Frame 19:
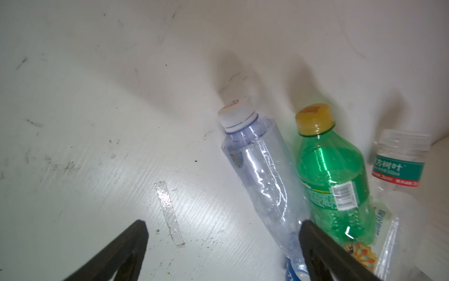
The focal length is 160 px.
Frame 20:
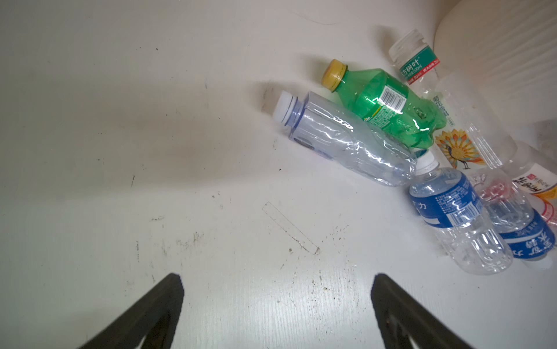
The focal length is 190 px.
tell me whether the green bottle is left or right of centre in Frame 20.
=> Right.
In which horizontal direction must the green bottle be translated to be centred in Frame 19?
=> Left.
